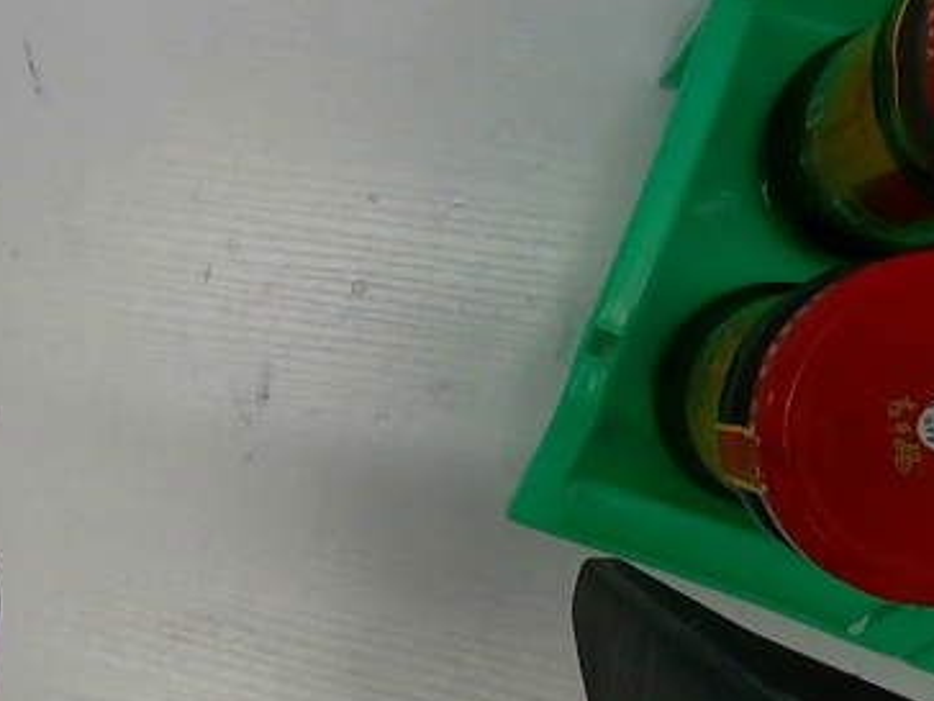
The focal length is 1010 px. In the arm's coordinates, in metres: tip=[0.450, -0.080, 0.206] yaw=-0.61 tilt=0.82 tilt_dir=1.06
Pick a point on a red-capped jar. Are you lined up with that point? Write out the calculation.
Red-capped jar: at (927, 419)
Where the gripper would land if lowered vertically: (362, 473)
Error right in the picture ≈ 0.112 m
Error up in the picture ≈ 0.023 m
Picture right, in the arm's axes = (cos(yaw), sin(yaw)) = (cos(-0.61), sin(-0.61)) = (0.820, -0.573)
Picture up, in the arm's axes = (-sin(yaw), cos(yaw)) = (0.573, 0.820)
Move = error right · picture right + error up · picture up = 0.112 · (0.820, -0.573) + 0.023 · (0.573, 0.820) = (0.105, -0.045) m
New position = tip + move = (0.450, -0.080) + (0.105, -0.045) = (0.555, -0.125) m
Distance to move = √(0.105² + (-0.045)²) = 0.114 m
Lined up (within 0.02 m)? 0.114 ≥ 0.02, so no
